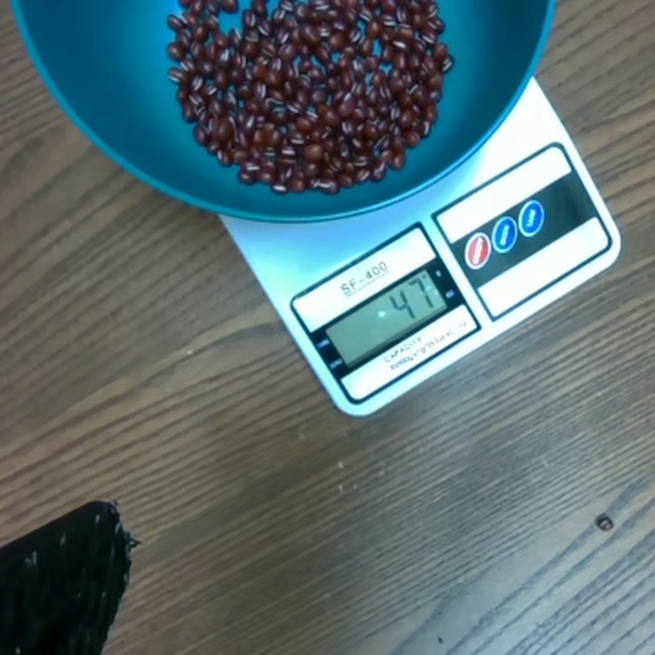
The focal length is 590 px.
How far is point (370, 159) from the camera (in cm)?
23.7
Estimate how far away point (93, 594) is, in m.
0.087
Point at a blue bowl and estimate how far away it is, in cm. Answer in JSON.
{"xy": [97, 39], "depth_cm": 20.6}
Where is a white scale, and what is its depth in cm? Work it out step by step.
Location: (404, 282)
Edges: (284, 323), (574, 149)
Apparent size = √((574 − 284)² + (323 − 149)²) = 338 px
Physical size ≈ 15.2 cm
Depth = focal length × physical size ÷ apparent size = 590 × 15.2 ÷ 338 = 26.5 cm
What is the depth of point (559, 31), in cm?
28.9
